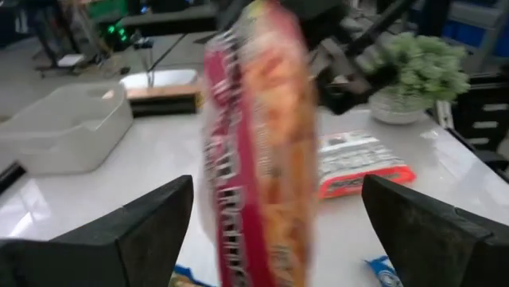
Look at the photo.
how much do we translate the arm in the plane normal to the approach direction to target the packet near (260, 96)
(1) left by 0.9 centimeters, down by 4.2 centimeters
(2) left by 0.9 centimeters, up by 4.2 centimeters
2
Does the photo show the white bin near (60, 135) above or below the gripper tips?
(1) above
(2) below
1
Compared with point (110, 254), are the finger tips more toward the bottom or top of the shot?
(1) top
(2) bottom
1
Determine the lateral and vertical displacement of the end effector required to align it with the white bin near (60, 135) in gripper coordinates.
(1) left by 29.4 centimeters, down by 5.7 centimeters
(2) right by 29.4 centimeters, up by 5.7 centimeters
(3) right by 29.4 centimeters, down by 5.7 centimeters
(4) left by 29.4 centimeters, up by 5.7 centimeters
1
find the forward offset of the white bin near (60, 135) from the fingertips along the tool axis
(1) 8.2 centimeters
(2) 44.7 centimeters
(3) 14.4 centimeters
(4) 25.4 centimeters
4
